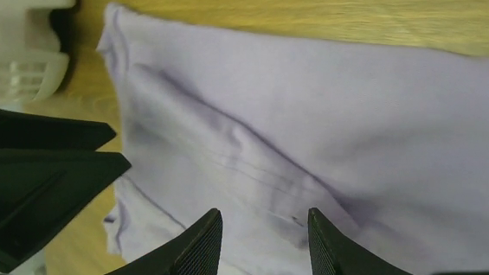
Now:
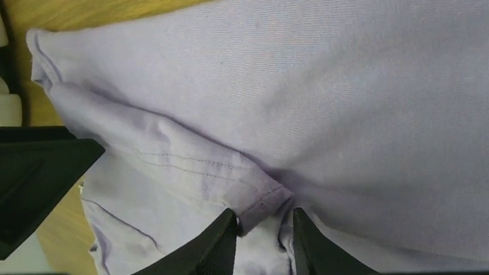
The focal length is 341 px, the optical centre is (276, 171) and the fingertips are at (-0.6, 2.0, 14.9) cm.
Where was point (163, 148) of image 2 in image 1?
[233, 152]
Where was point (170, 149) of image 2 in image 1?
[240, 155]
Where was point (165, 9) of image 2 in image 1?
[271, 30]
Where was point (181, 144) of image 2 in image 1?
[254, 154]
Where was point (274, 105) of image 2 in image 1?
[363, 146]
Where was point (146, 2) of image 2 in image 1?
[250, 17]
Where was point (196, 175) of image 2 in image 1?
[265, 186]
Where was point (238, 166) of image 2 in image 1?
[310, 189]
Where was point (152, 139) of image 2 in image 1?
[225, 142]
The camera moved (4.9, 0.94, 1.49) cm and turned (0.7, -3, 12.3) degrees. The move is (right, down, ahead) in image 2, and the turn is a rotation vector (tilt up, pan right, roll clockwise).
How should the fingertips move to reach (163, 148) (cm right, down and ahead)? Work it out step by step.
Same point in image 1: (233, 152)
Lens distortion: small
Without the rotation = (233, 152) rotated by (-0.7, 3, -12.3) degrees = (248, 164)
Disparity in x = 248 − 163 = 85 px
Pixels from centre = 248 − 276 = -28 px
Depth = (focal length × move right − pixels from centre × move ahead) / disparity = (341 × 4.9 − (-28) × 1.49) / 85 = (1670.9 − (-41.72)) / 85 = 1712.62 / 85 = 20.1 cm
Right of the camera = (x − centre x) × depth / focal length = (163 − 276) × 20.1 / 341 = -6.7 cm
Down from the camera = (y − centre y) × depth / focal length = (148 − 171) × 20.1 / 341 = -1.4 cm
Offset = (right, down, depth) − fingertips = (-6.7, -1.4, 20.1) − (-0.6, 2.0, 14.9) = (-6.1, -3.4, 5.2) cm
Would the fingertips close on that exact spot? no
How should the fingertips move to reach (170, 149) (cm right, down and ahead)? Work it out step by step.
Same point in image 1: (240, 155)
Lens distortion: small
Without the rotation = (240, 155) rotated by (-0.7, 3, -12.3) degrees = (256, 165)
Disparity in x = 256 − 170 = 86 px
Pixels from centre = 256 − 276 = -20 px
Depth = (focal length × move right − pixels from centre × move ahead) / disparity = (341 × 4.9 − (-20) × 1.49) / 86 = (1670.9 − (-29.8)) / 86 = 1700.7 / 86 = 19.8 cm
Right of the camera = (x − centre x) × depth / focal length = (170 − 276) × 19.8 / 341 = -6.2 cm
Down from the camera = (y − centre y) × depth / focal length = (149 − 171) × 19.8 / 341 = -1.3 cm
Offset = (right, down, depth) − fingertips = (-6.2, -1.3, 19.8) − (-0.6, 2.0, 14.9) = (-5.6, -3.3, 4.9) cm
Would the fingertips close on that exact spot? no
